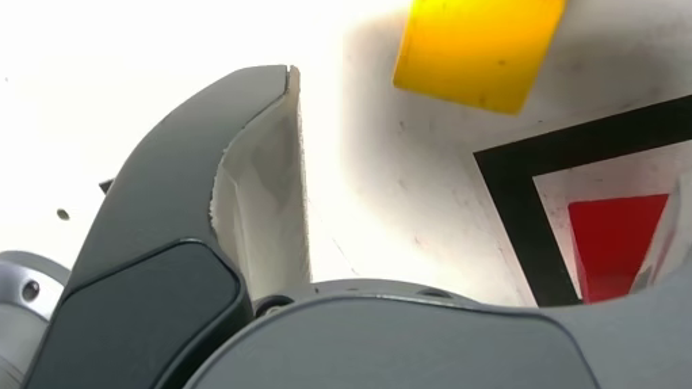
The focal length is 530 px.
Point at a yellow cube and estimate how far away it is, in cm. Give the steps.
Pixel: (478, 21)
Edge pixels: (411, 6), (550, 43)
Span in the image = √((550 - 411)² + (43 - 6)²) = 144 px
Real span ≈ 4.0 cm
Distance = focal length · real span / span in the image = 530 · 4.0 / 144 = 14.7 cm
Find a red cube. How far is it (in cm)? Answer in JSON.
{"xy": [616, 243], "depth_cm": 19.1}
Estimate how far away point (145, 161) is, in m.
0.088
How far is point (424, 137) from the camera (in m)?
0.220
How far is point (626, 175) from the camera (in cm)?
20.4
